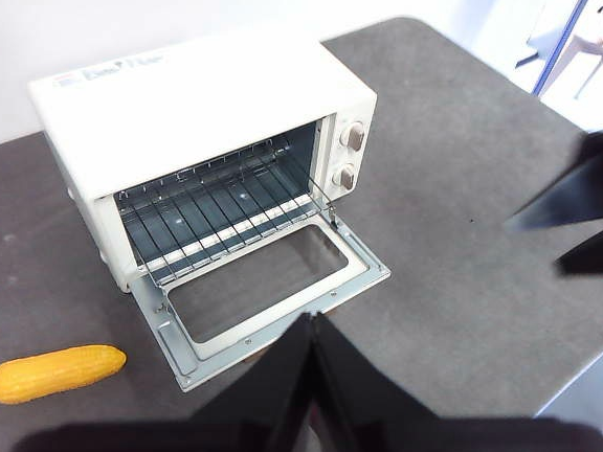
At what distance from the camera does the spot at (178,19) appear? 0.803 meters
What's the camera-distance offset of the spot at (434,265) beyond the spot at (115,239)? 0.168 meters
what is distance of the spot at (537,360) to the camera 0.605 meters
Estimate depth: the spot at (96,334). 0.582 meters
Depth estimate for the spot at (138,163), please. 0.483 meters
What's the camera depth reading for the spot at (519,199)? 0.782 meters
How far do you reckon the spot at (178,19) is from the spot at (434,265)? 0.577 meters
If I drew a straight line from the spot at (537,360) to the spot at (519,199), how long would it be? 0.286 meters
